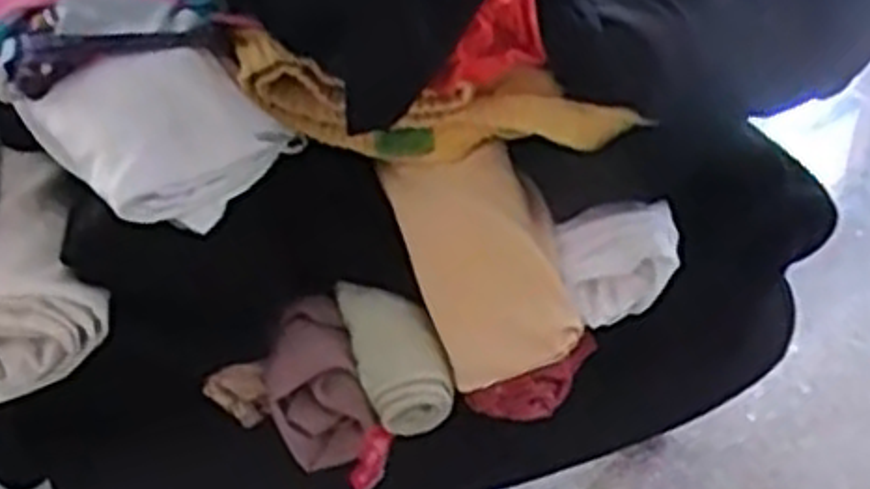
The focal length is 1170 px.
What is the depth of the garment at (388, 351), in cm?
71.4
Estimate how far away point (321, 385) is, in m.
0.697
